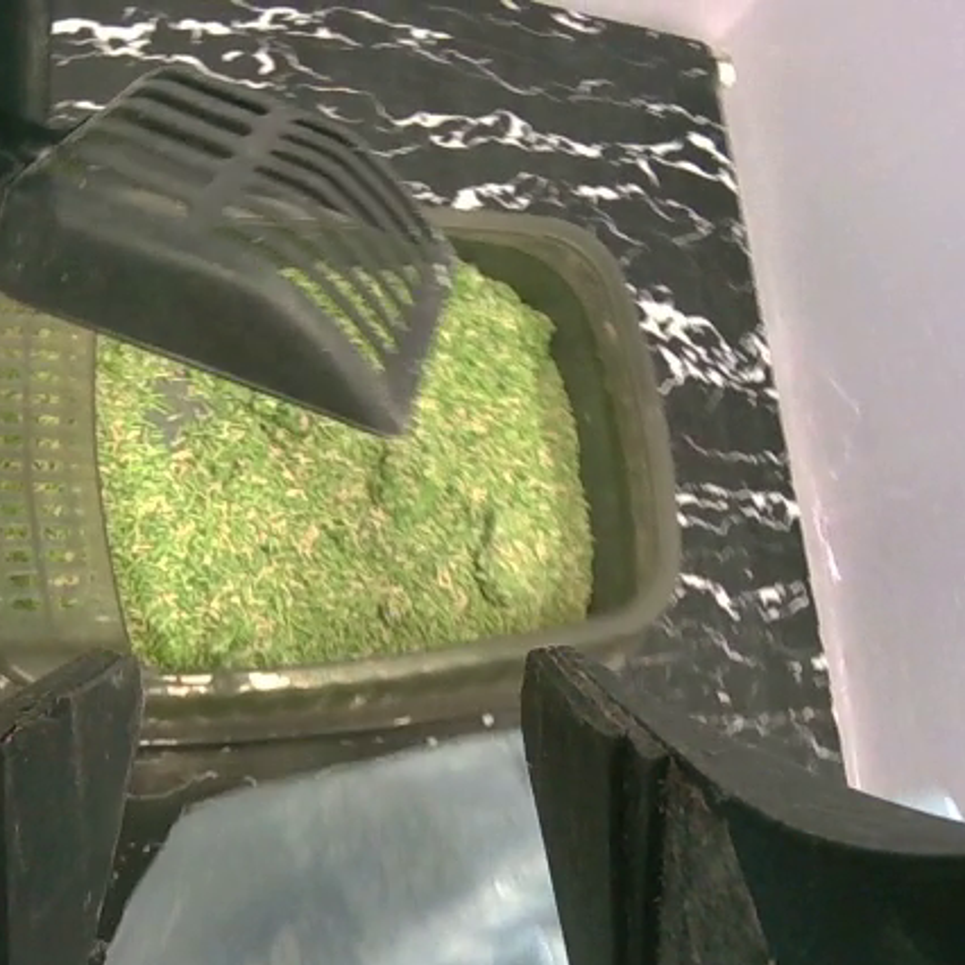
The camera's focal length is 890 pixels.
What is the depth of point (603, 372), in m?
0.47
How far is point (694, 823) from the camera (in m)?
0.08
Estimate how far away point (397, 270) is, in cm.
23.7
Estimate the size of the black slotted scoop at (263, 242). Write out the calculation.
True size ≈ 10.9 cm
Endpoints: (37, 159), (441, 308)
Size in pixels = √((441 − 37)² + (308 − 159)²) = 431 px
